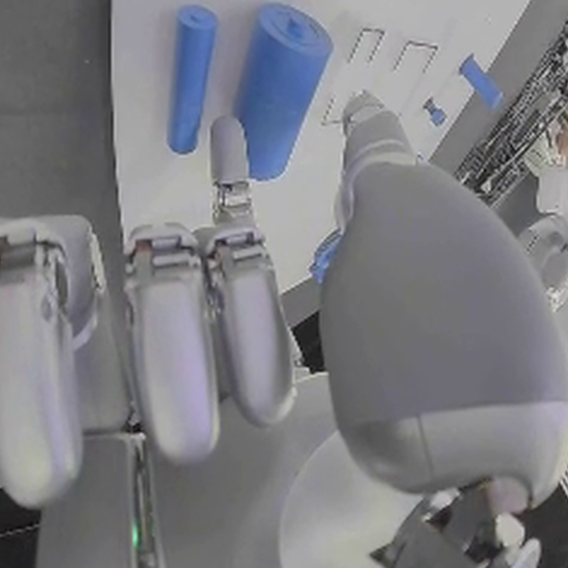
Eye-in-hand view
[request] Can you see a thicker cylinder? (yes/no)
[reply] Yes
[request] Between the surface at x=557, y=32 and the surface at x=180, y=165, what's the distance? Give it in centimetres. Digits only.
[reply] 66.7
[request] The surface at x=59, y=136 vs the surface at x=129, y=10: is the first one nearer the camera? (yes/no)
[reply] No
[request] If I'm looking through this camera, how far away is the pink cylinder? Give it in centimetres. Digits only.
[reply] Not in the image
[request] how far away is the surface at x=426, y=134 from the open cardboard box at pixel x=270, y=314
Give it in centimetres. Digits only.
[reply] Open cardboard box not found
